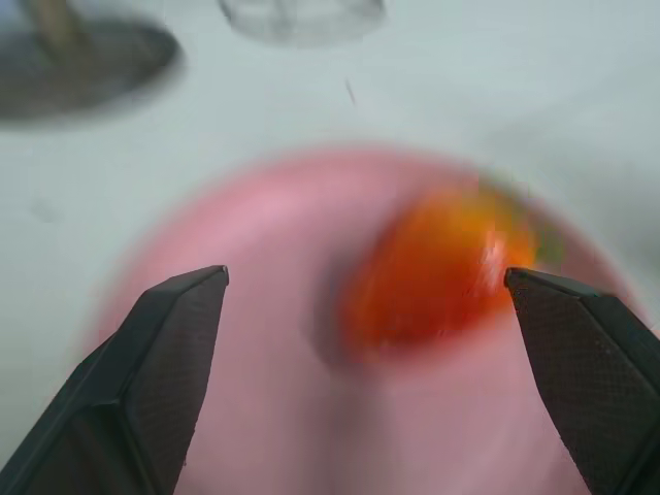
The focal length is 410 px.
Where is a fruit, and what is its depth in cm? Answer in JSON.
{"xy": [429, 281], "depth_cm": 14.8}
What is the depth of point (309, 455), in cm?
13.7
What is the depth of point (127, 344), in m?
0.06
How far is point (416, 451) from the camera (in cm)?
13.8
